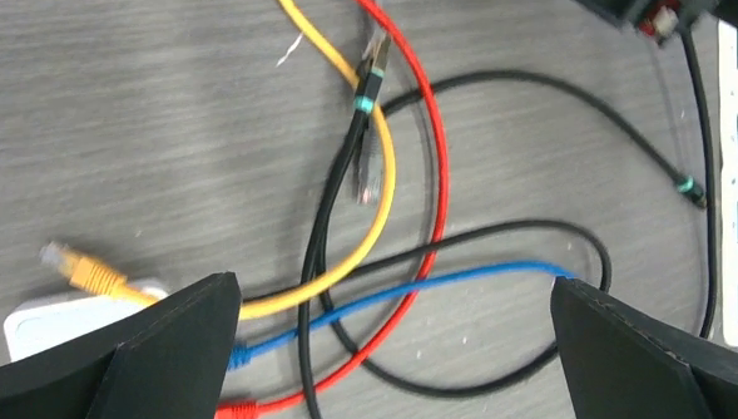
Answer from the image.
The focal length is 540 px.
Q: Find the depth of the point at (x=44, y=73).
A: About 10.4 inches.
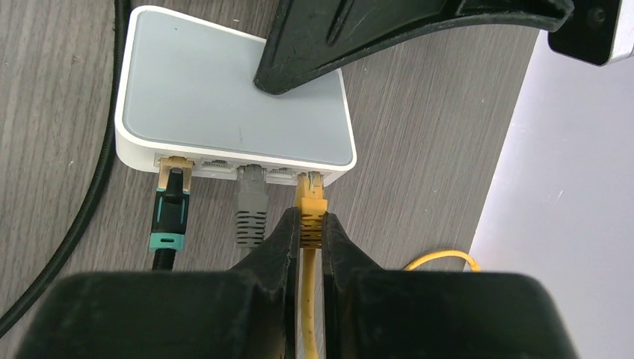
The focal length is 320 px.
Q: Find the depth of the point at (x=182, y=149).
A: About 4.6 inches.
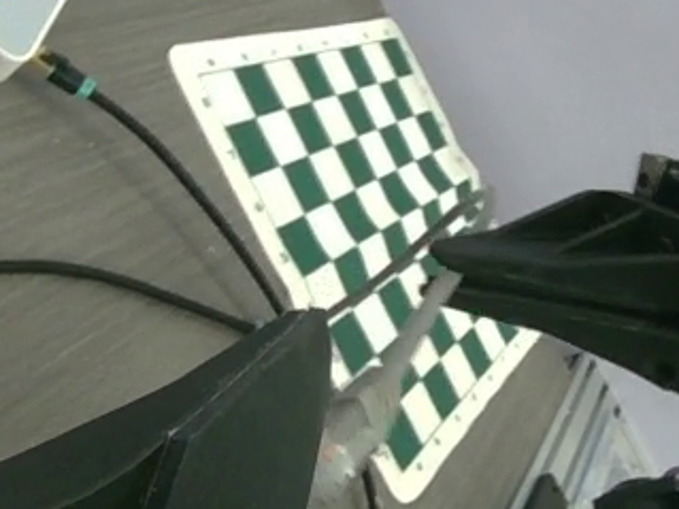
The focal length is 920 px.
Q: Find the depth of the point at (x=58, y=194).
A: About 20.0 inches.
